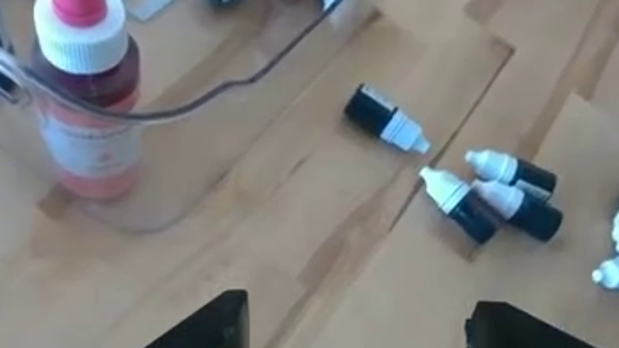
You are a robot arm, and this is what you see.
need to line up on the pink-labelled bottle located at (86, 52), how much each way
[A] left by 80 mm; down by 43 mm [B] right by 80 mm; up by 43 mm [C] left by 80 mm; up by 43 mm [D] right by 80 mm; down by 43 mm
Answer:
C
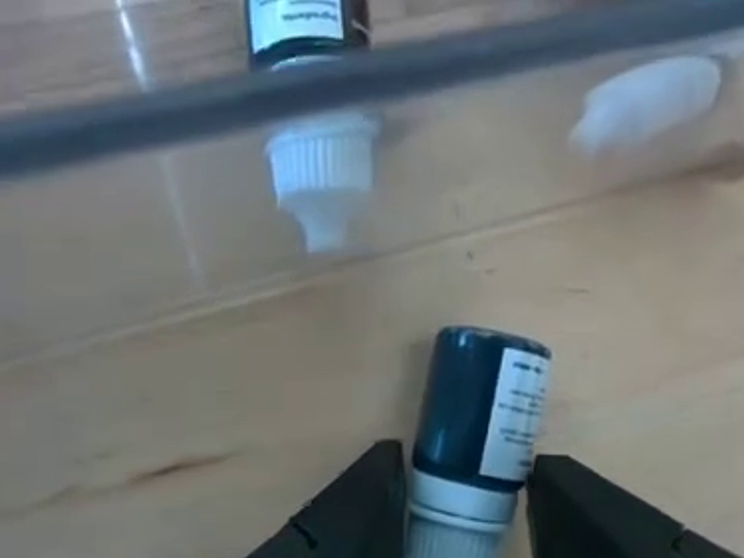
need to line up on the dropper bottle located at (489, 368), how much each way
[A] right by 1 mm; down by 22 mm [B] right by 1 mm; up by 22 mm
Answer:
B
